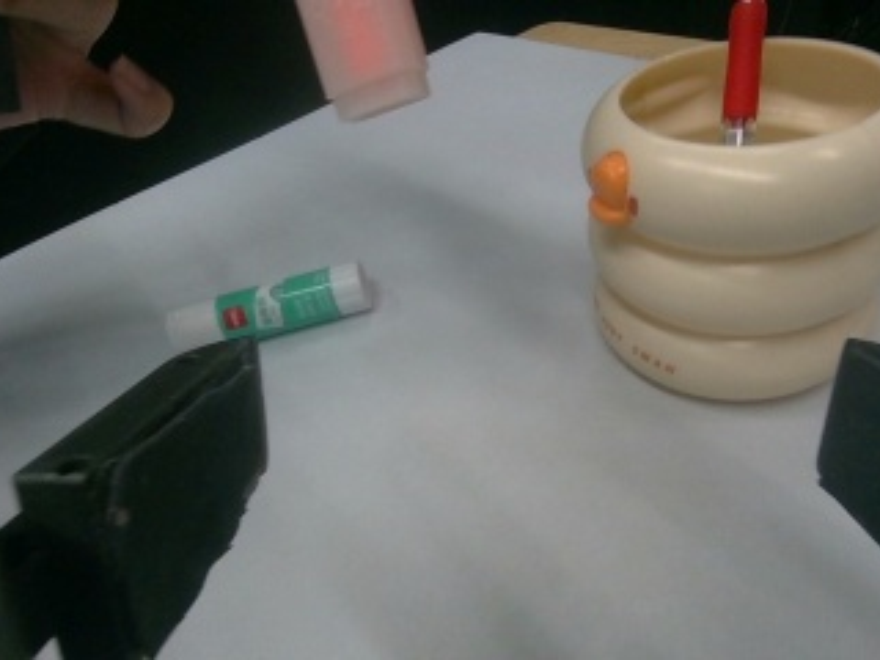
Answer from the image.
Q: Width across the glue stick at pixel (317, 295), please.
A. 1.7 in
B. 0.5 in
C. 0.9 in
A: C.
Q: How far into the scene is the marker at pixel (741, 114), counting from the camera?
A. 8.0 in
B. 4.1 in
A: A.
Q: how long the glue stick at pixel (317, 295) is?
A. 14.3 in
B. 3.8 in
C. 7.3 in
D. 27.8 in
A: B.
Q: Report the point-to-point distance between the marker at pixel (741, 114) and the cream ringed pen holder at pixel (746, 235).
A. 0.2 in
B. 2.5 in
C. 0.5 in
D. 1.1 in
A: B.
